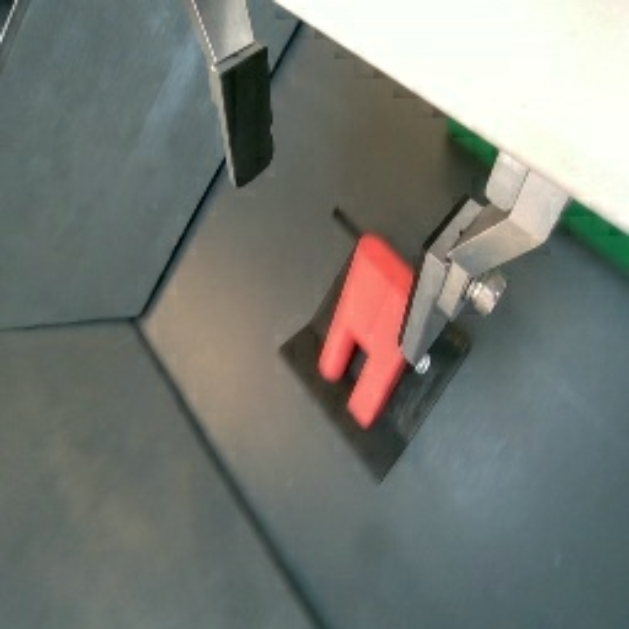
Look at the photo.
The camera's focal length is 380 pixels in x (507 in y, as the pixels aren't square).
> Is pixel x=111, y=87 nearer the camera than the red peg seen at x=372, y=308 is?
Nope.
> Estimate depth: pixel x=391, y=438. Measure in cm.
Approximately 31.7cm.
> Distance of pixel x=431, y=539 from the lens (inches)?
Approximately 12.3in.
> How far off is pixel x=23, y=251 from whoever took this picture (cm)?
Approximately 41.1cm.
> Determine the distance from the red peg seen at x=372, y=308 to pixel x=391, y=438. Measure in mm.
Approximately 95mm.
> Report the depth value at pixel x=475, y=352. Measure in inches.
Approximately 12.2in.
